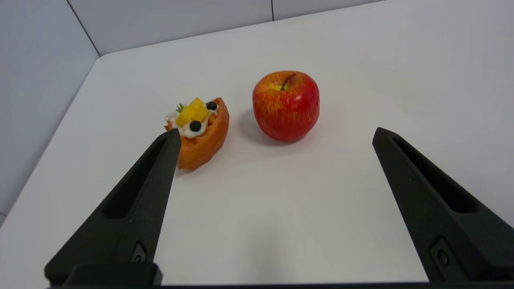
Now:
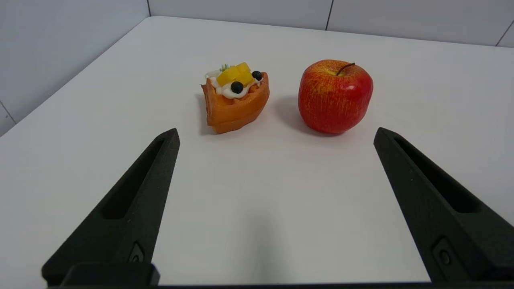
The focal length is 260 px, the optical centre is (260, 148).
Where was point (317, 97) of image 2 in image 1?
[269, 116]
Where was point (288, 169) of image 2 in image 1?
[261, 189]
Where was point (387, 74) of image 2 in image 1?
[338, 56]
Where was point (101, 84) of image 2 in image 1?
[73, 150]
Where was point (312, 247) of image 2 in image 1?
[293, 259]
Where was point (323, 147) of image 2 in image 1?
[288, 156]
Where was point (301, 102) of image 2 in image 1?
[258, 121]
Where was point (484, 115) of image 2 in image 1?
[432, 76]
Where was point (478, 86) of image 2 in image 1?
[425, 44]
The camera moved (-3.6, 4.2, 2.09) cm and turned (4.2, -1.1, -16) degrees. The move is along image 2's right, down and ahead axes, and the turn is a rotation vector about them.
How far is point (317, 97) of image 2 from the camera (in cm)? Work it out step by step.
In image 1: (269, 116)
Lens distortion: small
Corrected for the turn = (269, 116) rotated by (-4.2, 1.1, 16) degrees = (280, 139)
Parallax in y = 139 - 97 = 42 px
Pixels from centre = 139 - 148 = -9 px
Depth = (focal length × move down - pixels from centre × move ahead) / parallax = (260 × 4.2 - (-9) × 2.09) / 42 = (1092 - (-18.81)) / 42 = 1110.81 / 42 = 26.4 cm
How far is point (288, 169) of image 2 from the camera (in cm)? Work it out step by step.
In image 1: (261, 189)
Lens distortion: small
Corrected for the turn = (261, 189) rotated by (-4.2, 1.1, 16) degrees = (252, 208)
Parallax in y = 208 - 169 = 39 px
Pixels from centre = 208 - 148 = 60 px
Depth = (focal length × move down - pixels from centre × move ahead) / parallax = (260 × 4.2 - 60 × 2.09) / 39 = (1092 - 125.4) / 39 = 966.6 / 39 = 24.8 cm
